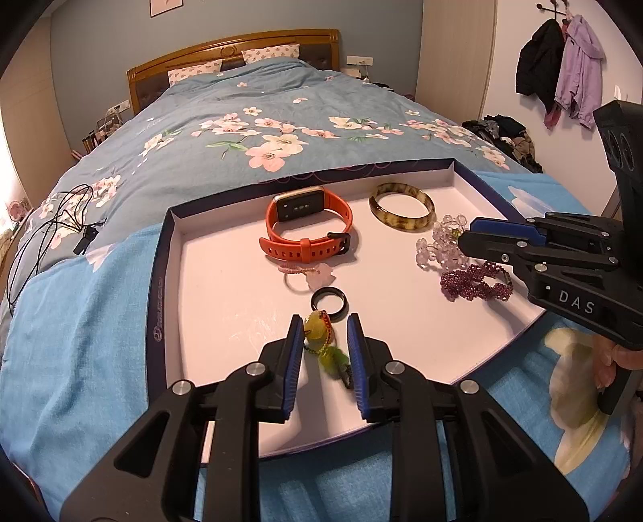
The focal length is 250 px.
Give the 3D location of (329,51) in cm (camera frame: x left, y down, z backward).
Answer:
(-4.3, -169.1, -149.8)

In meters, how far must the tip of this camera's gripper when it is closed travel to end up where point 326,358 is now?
0.019

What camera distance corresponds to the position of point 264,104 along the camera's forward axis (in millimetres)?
729

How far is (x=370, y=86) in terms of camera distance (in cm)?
106.8

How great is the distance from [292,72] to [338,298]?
169.5cm

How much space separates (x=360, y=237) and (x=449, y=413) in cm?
14.6

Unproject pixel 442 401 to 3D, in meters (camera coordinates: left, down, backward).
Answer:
(-0.038, 0.047, -0.064)

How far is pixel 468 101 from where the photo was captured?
1442mm

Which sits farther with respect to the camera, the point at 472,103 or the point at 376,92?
the point at 472,103

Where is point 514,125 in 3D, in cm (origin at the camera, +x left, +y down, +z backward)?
(-121.1, -84.9, -105.3)

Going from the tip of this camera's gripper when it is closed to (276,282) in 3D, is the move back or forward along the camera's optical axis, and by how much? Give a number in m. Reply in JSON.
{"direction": "forward", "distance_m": 0.032}

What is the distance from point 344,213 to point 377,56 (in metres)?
2.394

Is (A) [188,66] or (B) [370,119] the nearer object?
(B) [370,119]

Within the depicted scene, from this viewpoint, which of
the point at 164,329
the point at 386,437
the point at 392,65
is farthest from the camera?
the point at 392,65

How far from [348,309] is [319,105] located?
2.973ft

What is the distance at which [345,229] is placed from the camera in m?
0.170

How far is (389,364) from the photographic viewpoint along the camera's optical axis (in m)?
0.079

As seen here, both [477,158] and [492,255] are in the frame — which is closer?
[492,255]

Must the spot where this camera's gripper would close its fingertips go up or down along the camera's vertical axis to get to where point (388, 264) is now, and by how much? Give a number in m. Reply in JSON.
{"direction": "up", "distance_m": 0.031}

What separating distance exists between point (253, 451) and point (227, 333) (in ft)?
0.321

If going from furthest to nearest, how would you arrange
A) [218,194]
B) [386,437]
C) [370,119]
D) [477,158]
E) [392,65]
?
[392,65] → [370,119] → [477,158] → [218,194] → [386,437]

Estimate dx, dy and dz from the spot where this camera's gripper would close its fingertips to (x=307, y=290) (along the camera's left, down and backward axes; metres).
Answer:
(0.011, -0.014, -0.028)

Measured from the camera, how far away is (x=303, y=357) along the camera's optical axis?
0.425ft

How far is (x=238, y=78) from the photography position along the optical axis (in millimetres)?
1234

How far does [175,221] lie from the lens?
7.07 inches

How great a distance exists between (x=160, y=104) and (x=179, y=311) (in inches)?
63.80

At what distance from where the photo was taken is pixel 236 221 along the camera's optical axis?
199 mm
